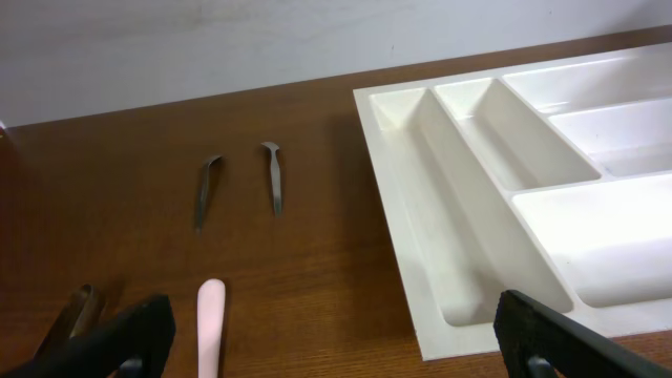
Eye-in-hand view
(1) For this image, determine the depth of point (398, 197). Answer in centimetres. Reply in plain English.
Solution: Somewhere near 26.6 cm.
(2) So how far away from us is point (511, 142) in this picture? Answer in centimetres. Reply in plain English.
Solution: Roughly 37.4 cm.
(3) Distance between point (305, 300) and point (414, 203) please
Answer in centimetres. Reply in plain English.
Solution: The distance is about 14.3 cm.
